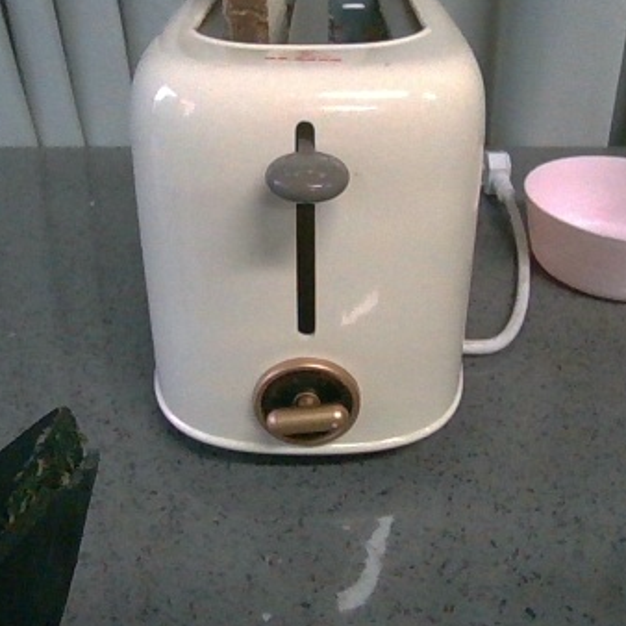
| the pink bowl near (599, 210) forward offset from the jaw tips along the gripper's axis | 0.359 m |
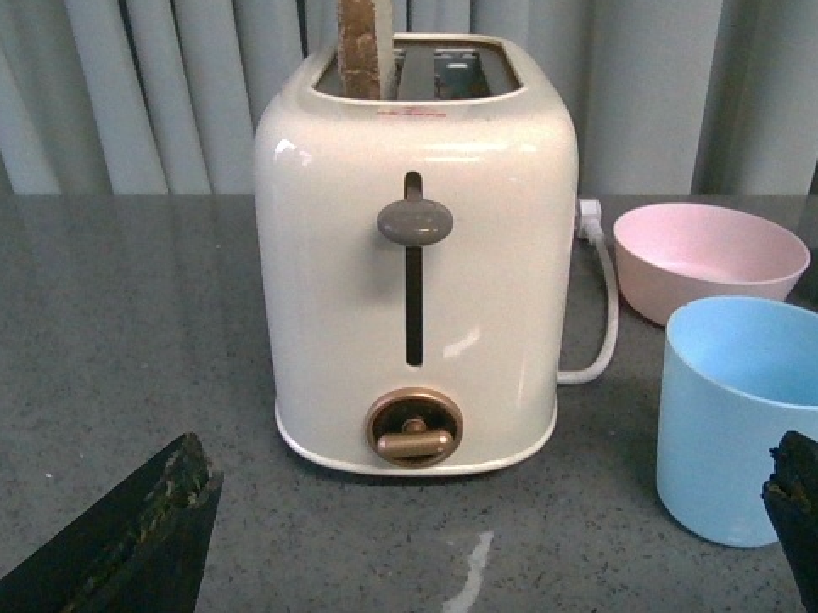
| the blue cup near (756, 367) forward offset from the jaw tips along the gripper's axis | 0.164 m |
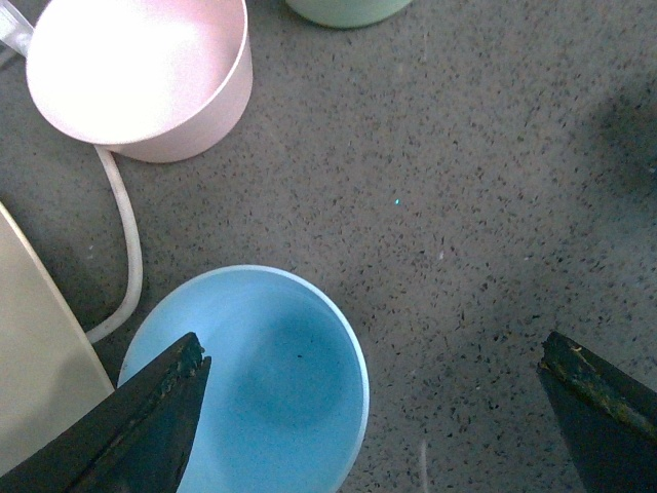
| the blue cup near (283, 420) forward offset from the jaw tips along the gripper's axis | 0.051 m |
